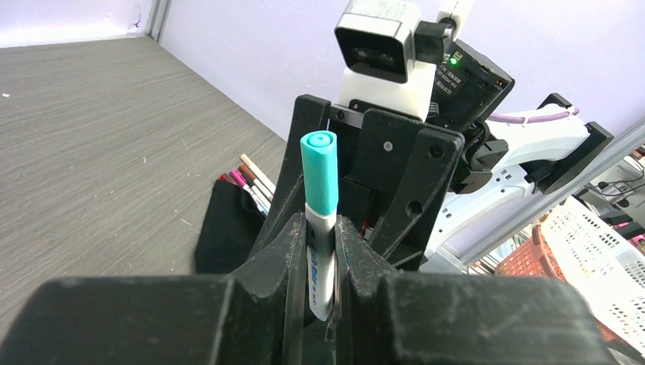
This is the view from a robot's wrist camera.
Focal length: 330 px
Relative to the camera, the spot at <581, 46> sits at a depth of 576 mm.
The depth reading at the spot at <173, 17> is 816 mm.
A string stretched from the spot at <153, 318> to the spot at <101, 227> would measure 485 mm.
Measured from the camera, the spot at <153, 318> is 32 mm away.
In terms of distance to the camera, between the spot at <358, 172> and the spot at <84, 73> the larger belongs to the spot at <84, 73>.
